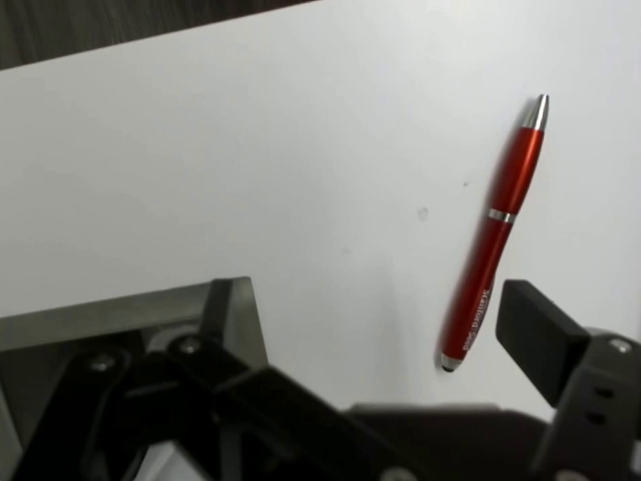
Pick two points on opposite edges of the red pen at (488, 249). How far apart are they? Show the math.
True size ≈ 13.8 cm
Endpoints: (446, 371), (543, 95)
Apparent size = √((543 - 446)² + (371 - 95)²) = 293 px
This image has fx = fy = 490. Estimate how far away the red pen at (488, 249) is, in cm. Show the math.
Distance from the camera = focal length · true size / apparent size = 490 · 13.8 / 293 = 23.1 cm
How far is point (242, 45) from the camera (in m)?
0.222
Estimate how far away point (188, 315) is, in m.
0.244
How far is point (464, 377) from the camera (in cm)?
25.6
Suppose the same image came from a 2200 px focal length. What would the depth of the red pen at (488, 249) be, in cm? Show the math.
Distance from the camera = focal length · true size / apparent size = 2200 · 13.8 / 293 = 103.6 cm
